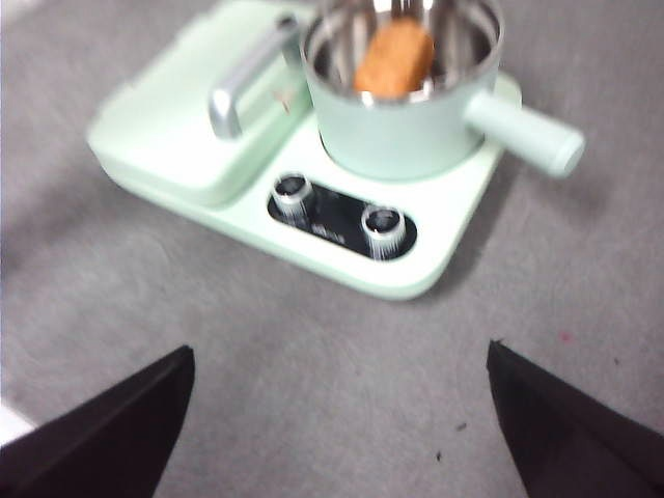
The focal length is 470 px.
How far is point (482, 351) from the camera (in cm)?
36.3
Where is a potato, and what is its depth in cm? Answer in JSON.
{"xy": [393, 59], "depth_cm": 36.1}
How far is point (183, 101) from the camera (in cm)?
44.2
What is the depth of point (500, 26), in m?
0.345
